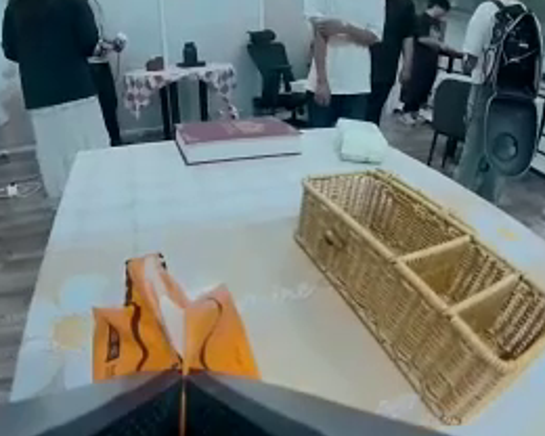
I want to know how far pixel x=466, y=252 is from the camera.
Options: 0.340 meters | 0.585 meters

0.340 meters

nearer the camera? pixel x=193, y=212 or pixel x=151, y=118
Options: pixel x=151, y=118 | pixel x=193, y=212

pixel x=193, y=212

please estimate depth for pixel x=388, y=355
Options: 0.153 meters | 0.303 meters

0.303 meters

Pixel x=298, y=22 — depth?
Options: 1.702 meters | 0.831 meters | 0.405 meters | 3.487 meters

3.487 meters

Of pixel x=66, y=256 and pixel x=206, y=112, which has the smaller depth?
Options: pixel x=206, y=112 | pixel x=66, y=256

pixel x=66, y=256

